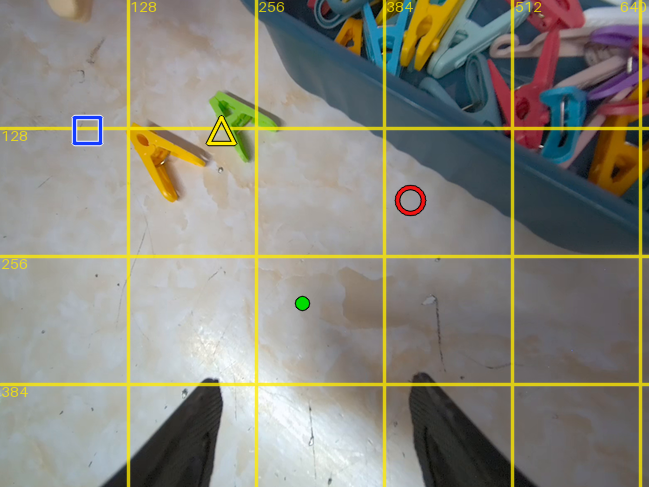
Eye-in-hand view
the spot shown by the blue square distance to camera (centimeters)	19.3
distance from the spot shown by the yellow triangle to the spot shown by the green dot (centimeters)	11.7
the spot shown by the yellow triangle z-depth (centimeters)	18.0
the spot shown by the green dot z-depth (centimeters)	15.8
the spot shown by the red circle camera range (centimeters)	15.9
